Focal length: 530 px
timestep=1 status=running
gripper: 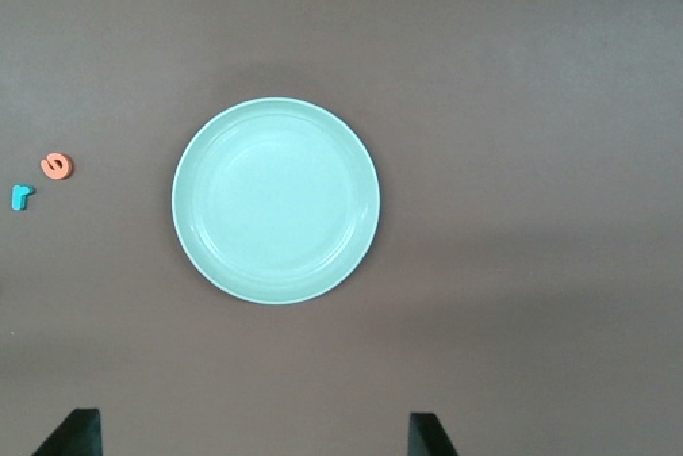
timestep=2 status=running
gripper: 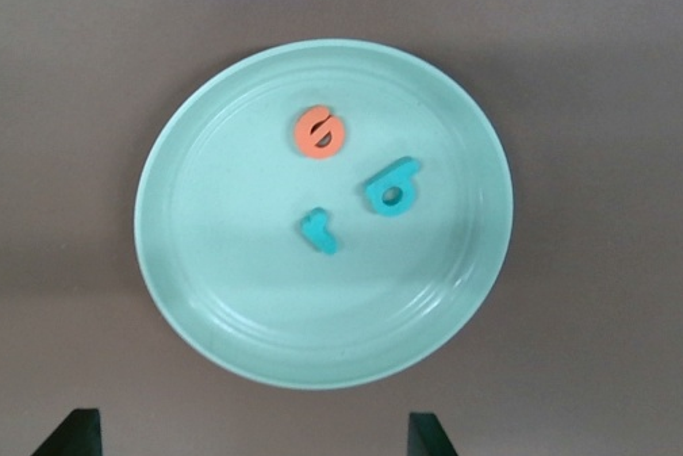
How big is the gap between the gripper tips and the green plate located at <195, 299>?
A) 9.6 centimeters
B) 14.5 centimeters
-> B
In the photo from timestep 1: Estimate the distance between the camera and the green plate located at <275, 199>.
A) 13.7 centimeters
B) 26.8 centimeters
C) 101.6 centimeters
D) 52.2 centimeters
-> D
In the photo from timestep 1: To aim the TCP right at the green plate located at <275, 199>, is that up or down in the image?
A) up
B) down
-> A
